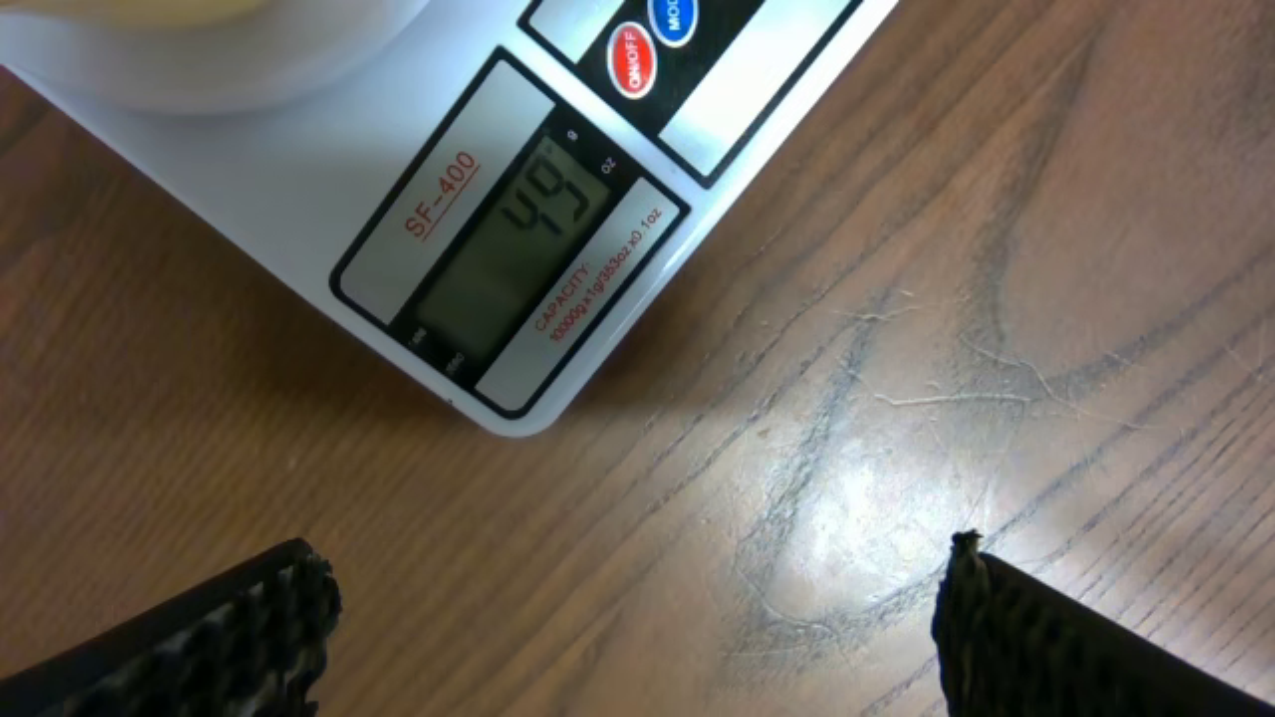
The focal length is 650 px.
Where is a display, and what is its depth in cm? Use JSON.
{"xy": [532, 228], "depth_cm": 15.1}
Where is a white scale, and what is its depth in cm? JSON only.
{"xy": [481, 196], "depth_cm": 14.8}
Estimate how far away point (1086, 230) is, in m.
0.17
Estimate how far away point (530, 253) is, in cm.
15.2
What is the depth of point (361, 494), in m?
0.18
